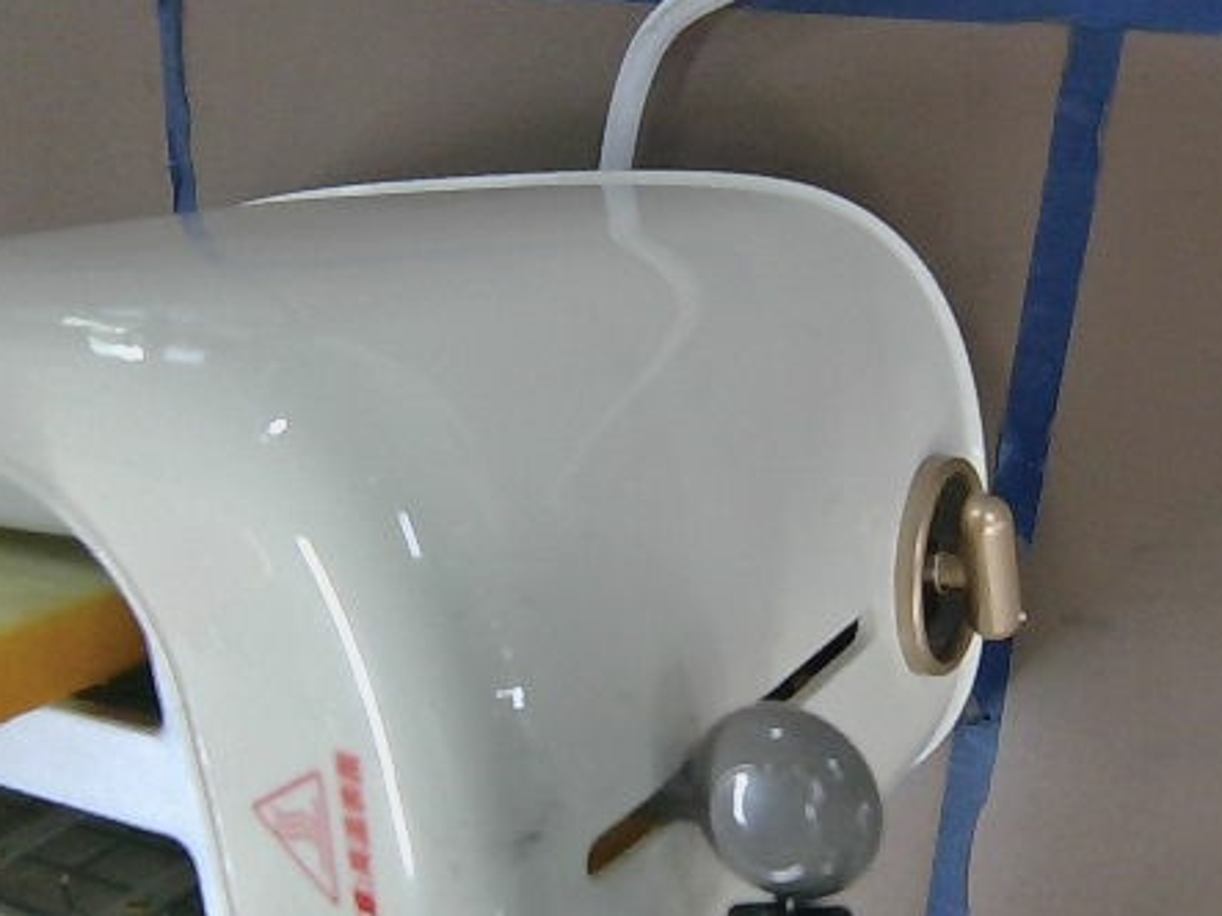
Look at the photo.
Before I do anything, I need to know how wide the round lever knob is. Give it in meters. Just the number. -> 0.025
Farther one, the round lever knob or the gold dial? -> gold dial
